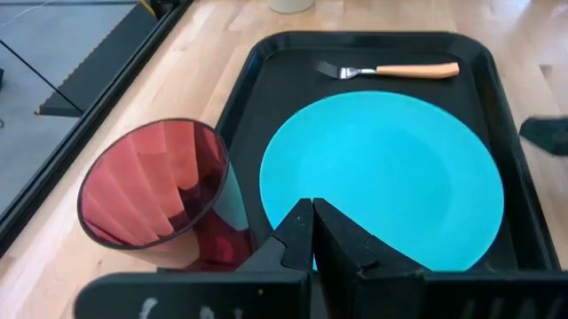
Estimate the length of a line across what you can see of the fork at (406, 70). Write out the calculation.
Physical span ≈ 20.1 cm
Edges: (318, 70), (459, 71)
Span in pixels = √((459 - 318)² + (71 - 70)²) = 141 px
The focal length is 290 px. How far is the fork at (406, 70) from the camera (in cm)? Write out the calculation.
Depth = focal length × physical span / span in pixels = 290 × 20.1 / 141 = 41.3 cm
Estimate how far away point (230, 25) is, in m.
0.569
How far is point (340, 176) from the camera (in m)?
0.330
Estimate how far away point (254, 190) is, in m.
0.339
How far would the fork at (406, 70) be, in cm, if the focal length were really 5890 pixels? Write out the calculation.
Depth = focal length × physical span / span in pixels = 5890 × 20.1 / 141 = 839.6 cm
